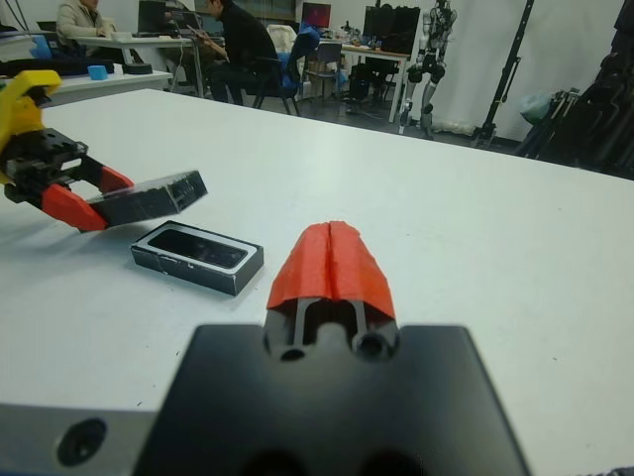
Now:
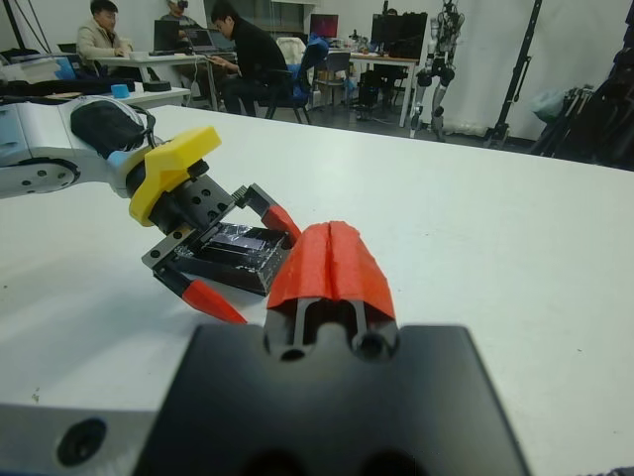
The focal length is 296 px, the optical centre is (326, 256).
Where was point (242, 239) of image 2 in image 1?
moved
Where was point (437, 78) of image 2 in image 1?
[427, 75]
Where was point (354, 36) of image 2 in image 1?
[346, 27]
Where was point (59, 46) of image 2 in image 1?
[39, 23]
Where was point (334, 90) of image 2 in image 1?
[324, 82]
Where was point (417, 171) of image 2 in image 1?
[406, 168]
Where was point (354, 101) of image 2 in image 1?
[344, 94]
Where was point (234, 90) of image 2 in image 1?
[221, 77]
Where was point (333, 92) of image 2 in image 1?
[323, 84]
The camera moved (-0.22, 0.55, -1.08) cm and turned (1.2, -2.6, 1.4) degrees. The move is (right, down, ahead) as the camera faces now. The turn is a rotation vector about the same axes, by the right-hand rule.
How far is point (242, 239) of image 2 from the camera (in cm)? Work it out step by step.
Match in image 1: it moved, so can't triangulate
Depth by eye ~ 26.0 cm
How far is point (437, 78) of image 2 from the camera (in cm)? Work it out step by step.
Match in image 1: (427, 75)
Lens distortion: small
Without the rotation = (427, 75) rotated by (-1.2, 2.6, -1.4) degrees = (436, 78)
Shift in x = 436 - 437 = -1 px, too small to triangulate
Depth by eye ~ 283.1 cm
